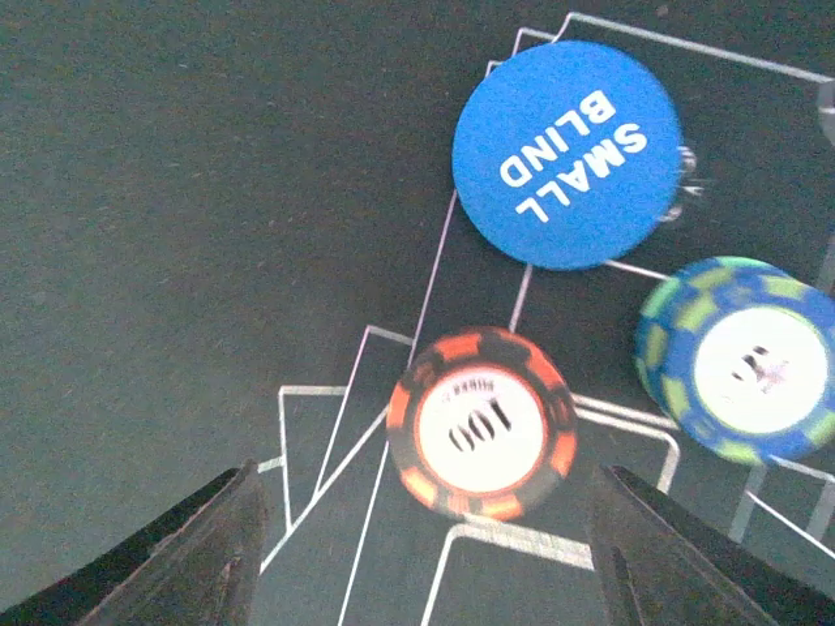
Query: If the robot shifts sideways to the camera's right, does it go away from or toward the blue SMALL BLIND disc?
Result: toward
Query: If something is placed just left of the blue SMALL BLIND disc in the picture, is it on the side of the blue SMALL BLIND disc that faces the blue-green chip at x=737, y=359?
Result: no
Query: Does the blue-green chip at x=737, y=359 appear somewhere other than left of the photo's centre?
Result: yes
